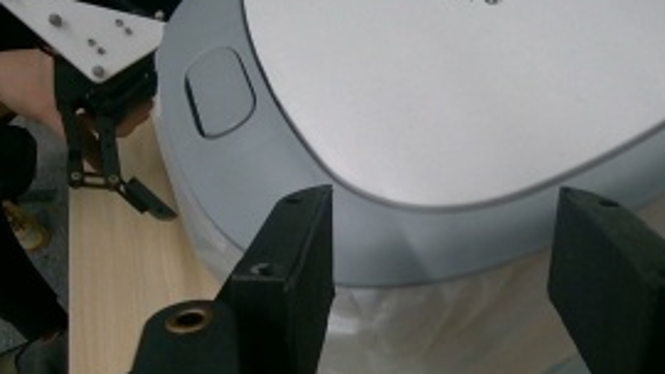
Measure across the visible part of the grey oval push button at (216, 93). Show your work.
Real size ≈ 2.0 cm
Endpoints: (190, 102), (247, 83)
Size in pixels = √((247 − 190)² + (102 − 83)²) = 60 px
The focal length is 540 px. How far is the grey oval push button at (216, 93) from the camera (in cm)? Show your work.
Distance = focal length × real size ÷ size in pixels = 540 × 2.0 ÷ 60 = 18.0 cm
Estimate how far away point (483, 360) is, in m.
0.183
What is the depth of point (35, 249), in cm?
127.7
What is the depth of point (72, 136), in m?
0.358
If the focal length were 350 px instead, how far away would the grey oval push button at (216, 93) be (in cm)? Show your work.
Distance = focal length × real size ÷ size in pixels = 350 × 2.0 ÷ 60 = 11.7 cm
